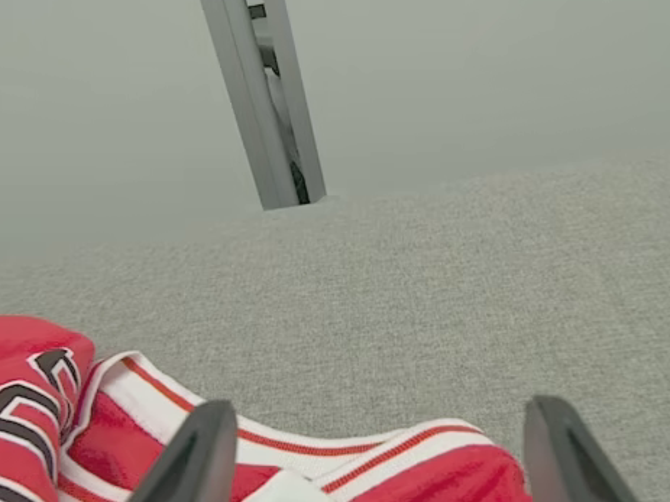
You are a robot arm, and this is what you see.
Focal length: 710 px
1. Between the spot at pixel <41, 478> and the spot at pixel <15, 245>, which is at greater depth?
The farther one is the spot at pixel <15, 245>.
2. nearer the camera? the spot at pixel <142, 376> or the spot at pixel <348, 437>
The spot at pixel <348, 437> is nearer the lens.
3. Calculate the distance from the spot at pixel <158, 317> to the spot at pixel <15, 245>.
About 0.443 m.
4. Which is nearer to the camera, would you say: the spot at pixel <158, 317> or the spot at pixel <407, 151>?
Going with the spot at pixel <158, 317>.
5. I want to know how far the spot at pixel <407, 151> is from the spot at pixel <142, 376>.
Around 0.439 m.
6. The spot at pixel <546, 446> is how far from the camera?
Depth: 0.090 m.
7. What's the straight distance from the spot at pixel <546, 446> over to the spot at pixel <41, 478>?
Roughly 0.139 m in a straight line.
